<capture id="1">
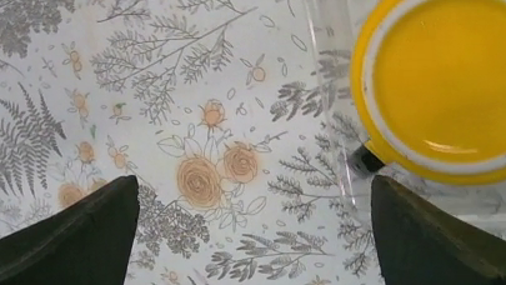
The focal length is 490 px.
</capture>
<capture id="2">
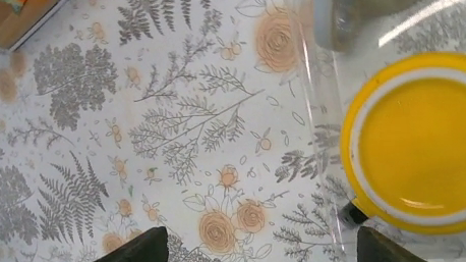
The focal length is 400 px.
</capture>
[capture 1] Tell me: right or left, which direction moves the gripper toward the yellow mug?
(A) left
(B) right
(B)
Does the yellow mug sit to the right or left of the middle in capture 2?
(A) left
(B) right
(B)
